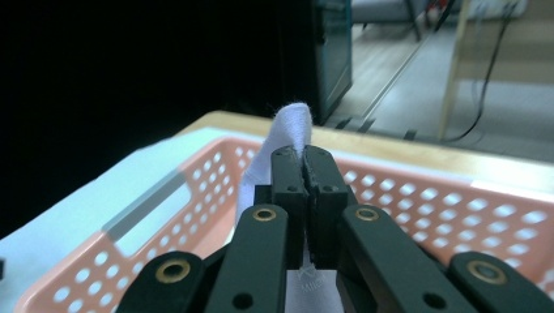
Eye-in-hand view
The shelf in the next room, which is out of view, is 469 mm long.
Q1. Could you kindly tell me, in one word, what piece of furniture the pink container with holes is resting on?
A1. Table

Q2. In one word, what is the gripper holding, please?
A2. Cloth

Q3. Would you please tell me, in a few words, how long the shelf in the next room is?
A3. 469 mm

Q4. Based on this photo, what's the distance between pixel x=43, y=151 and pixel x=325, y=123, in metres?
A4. 1.33 m

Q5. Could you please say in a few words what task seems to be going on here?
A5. Picking up or placing a cloth

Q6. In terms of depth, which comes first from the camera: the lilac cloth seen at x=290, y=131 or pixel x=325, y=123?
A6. the lilac cloth seen at x=290, y=131

